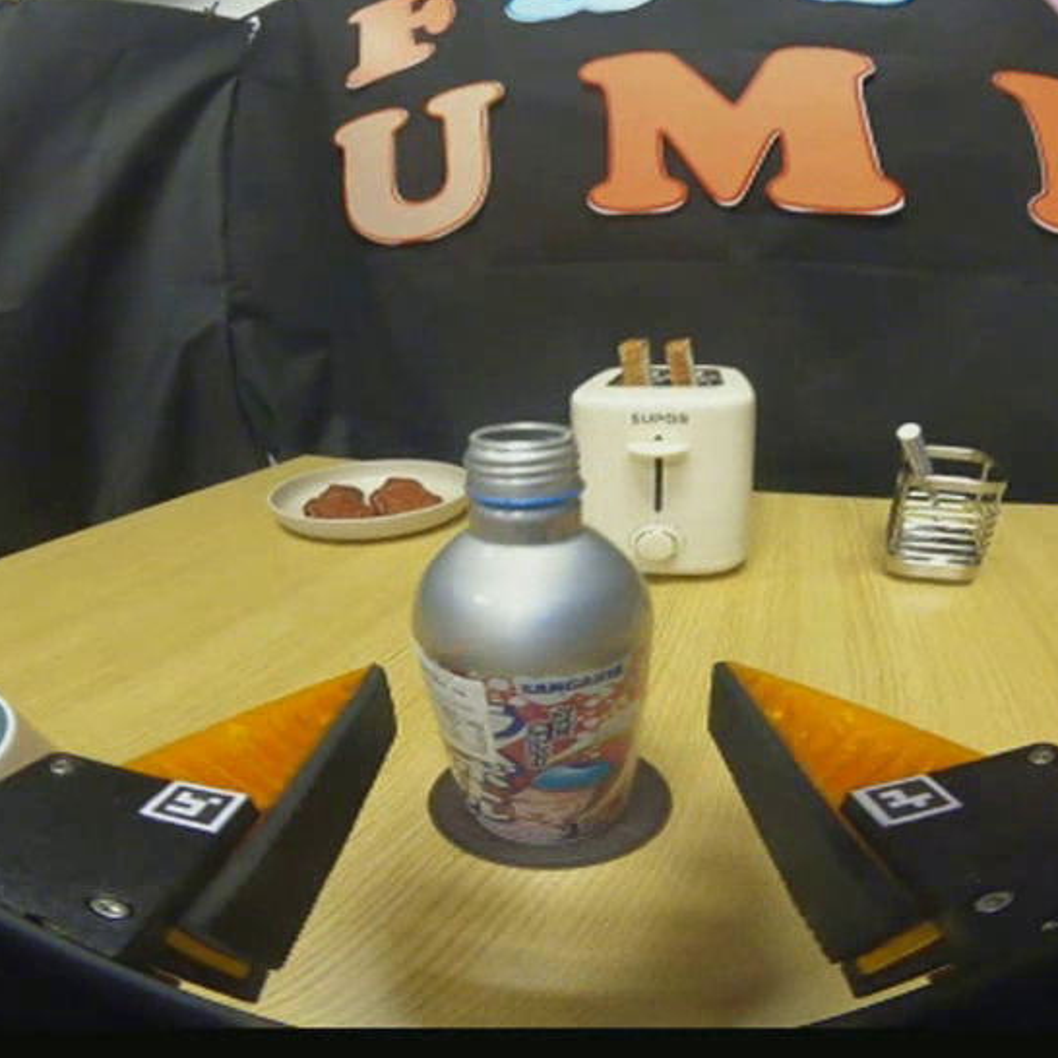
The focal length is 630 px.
Between the little silvery bottle and the small metal holder at 950,481, which is nearer the lens? Tell me briefly.
Answer: The little silvery bottle is nearer the lens.
What would you say the width of the little silvery bottle is (cm)? Roughly is fine. Tell me briefly.
Answer: 7 cm
Estimate depth: the small plate at 338,529. [cm] Roughly is fine. Tell me briefly.
Answer: Its depth is about 53 cm.
How far apart, point to point, are the dark round coaster at 640,820 and the white toaster at 665,438 (cm)? Roughly is fine. Tell me briefly.
Answer: Best guess: 29 cm.
What's the 3D distance the little silvery bottle at 528,607 to the small metal holder at 950,481 (cm)? Roughly is fine. Tell me briefly.
Answer: 36 cm
Give me the range from the camera to the white toaster. [cm] Roughly is fine. Tell me briefly.
Answer: It's roughly 44 cm from the lens.
